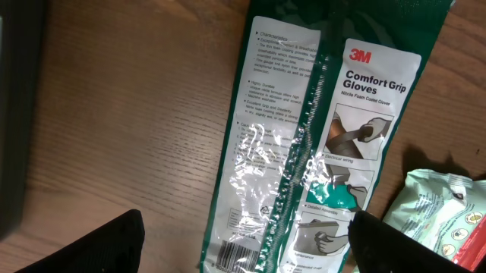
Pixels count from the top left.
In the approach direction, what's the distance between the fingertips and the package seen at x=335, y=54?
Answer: 11.6 centimetres.
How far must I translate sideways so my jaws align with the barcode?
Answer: 0.7 centimetres to the left.
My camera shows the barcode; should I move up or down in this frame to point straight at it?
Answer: Down.
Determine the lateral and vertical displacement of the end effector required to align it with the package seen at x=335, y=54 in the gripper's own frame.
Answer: 6.6 centimetres to the right, 4.8 centimetres up.
